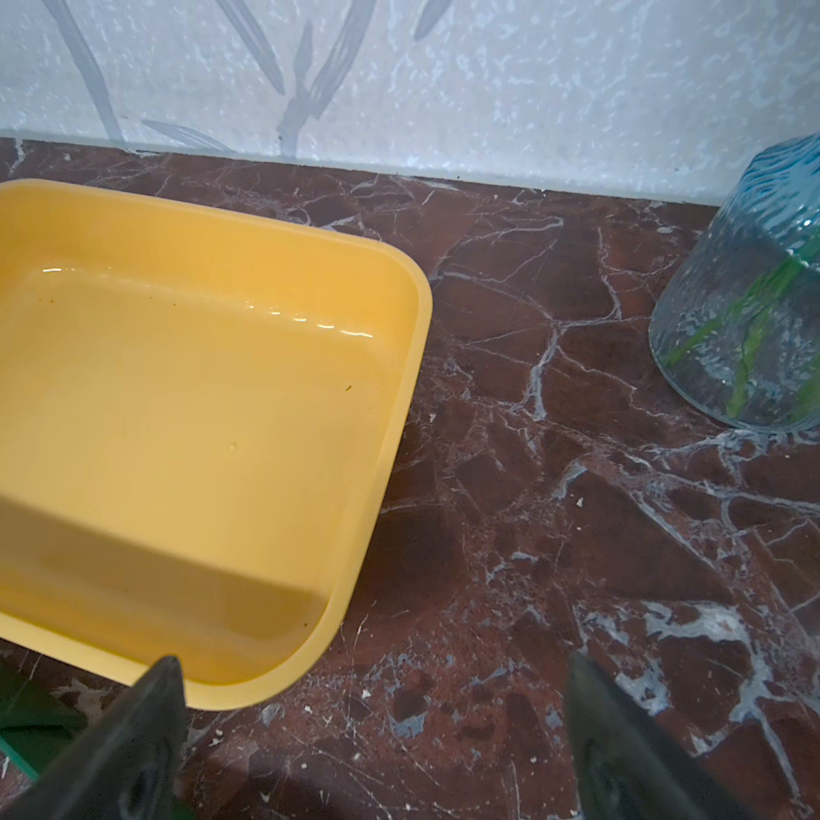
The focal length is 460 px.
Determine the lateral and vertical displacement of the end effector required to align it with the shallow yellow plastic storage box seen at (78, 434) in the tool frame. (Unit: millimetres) 202 millimetres left and 64 millimetres down
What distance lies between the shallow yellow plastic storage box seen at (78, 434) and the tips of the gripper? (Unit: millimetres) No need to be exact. 299 millimetres
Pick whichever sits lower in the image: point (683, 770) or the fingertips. point (683, 770)
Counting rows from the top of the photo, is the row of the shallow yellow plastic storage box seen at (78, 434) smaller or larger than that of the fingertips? smaller
